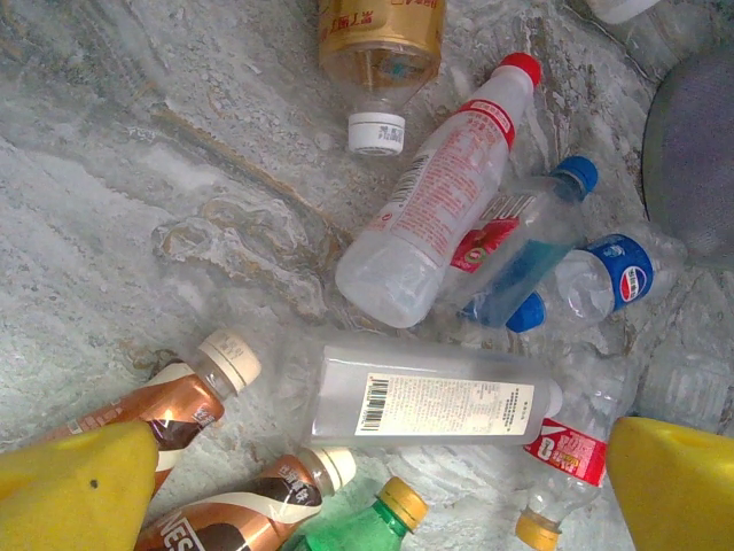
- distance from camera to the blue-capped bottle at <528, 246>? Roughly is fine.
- about 28 centimeters
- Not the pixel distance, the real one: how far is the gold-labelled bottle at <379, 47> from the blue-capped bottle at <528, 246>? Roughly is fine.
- about 15 centimeters
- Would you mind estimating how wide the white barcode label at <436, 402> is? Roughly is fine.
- about 3 centimeters
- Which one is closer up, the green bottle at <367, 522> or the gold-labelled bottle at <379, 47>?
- the gold-labelled bottle
